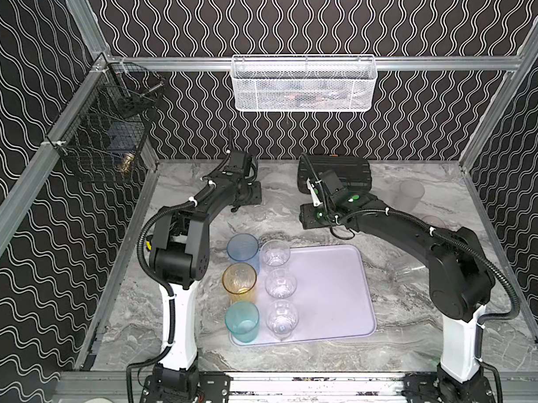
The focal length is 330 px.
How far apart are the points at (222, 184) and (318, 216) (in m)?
0.244
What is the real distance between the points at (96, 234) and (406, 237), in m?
0.827
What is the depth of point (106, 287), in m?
0.970
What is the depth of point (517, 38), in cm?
90.9
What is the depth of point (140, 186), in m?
1.198
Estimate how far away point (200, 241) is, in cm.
58.2
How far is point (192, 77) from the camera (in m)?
1.017
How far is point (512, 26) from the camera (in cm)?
88.3
